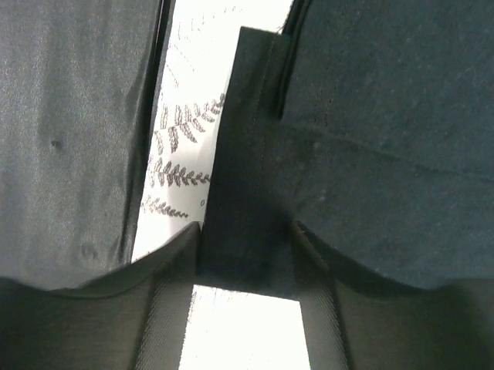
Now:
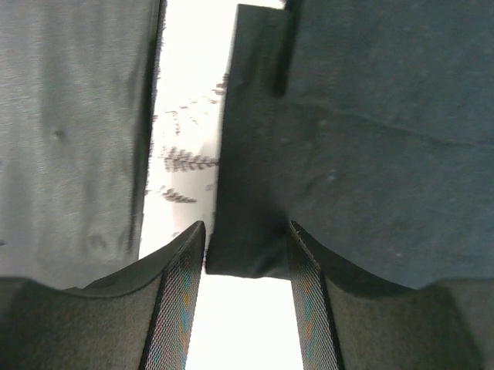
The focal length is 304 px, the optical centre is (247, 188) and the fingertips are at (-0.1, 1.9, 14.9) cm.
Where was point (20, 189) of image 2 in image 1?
[13, 196]
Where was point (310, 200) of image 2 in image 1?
[301, 218]
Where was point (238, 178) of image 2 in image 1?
[232, 192]
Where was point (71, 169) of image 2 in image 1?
[66, 178]
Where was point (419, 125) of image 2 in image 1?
[408, 151]
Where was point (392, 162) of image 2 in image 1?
[381, 185]
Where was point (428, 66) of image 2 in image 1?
[418, 96]
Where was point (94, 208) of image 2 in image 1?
[87, 218]
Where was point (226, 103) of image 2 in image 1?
[223, 122]
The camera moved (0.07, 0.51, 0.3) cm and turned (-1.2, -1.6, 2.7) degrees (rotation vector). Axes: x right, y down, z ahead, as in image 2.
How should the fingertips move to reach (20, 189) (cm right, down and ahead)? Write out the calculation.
In image 1: (13, 196)
Lens distortion: small
With the camera's turn undone = (13, 196) rotated by (1.2, 1.6, -2.7) degrees = (27, 200)
Parallax in y = 200 - 189 = 11 px
Pixels from centre = 200 - 188 = 12 px
Depth = (focal length * move down - pixels from centre * move ahead) / parallax = (304 * 0.51 - 12 * 0.3) / 11 = (155.04 - 3.6) / 11 = 151.44 / 11 = 13.8 cm
Right of the camera: about -10.5 cm
Down from the camera: about 0.0 cm
From the fingertips = (right, down, depth) - fingertips = (-10.5, 0.0, 13.8) - (-0.1, 1.9, 14.9) = (-10.4, -1.9, -1.1) cm
Would the fingertips close on that exact spot? no
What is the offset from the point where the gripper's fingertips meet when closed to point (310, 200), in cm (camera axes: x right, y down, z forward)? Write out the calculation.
In image 1: (301, 218)
Lens distortion: small
With the camera's turn undone = (301, 218) rotated by (1.2, 1.6, -2.7) degrees = (311, 209)
Parallax in y = 209 - 200 = 9 px, too small to triangulate
Estimated depth: about 15.4 cm
Right of the camera = (x - centre x) * depth / focal length = (310 - 247) * 15.4 / 304 = 3.2 cm
Down from the camera = (y - centre y) * depth / focal length = (200 - 188) * 15.4 / 304 = 0.6 cm
From the fingertips = (right, down, depth) - fingertips = (3.2, 0.6, 15.4) - (-0.1, 1.9, 14.9) = (3.3, -1.3, 0.5) cm
Would the fingertips close on that exact spot? maybe
